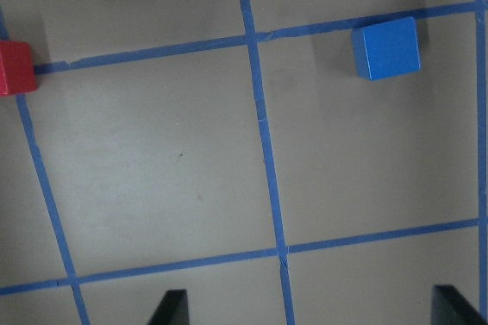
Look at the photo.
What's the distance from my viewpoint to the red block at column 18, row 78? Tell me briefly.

0.382 m or so.

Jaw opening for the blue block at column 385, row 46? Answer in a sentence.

It's about 0.062 m across.

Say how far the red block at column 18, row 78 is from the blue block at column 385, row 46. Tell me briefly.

About 0.349 m, straight-line.

